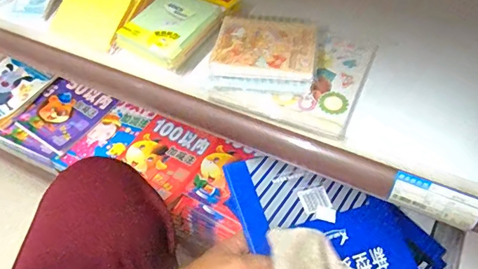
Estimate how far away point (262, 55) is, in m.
0.453
